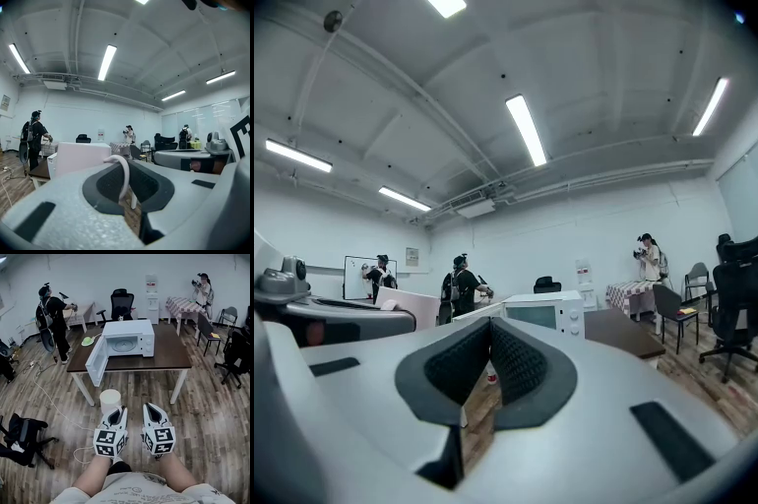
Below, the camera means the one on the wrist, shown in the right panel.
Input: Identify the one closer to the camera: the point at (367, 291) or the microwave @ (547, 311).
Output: the microwave @ (547, 311)
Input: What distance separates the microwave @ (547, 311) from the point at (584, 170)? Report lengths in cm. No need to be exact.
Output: 322cm
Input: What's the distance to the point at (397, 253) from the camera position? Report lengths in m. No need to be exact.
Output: 3.56m
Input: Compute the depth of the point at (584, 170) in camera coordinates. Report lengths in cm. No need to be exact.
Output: 278cm
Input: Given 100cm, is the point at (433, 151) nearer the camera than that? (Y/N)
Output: N
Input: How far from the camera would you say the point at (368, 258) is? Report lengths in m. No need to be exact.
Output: 2.55m
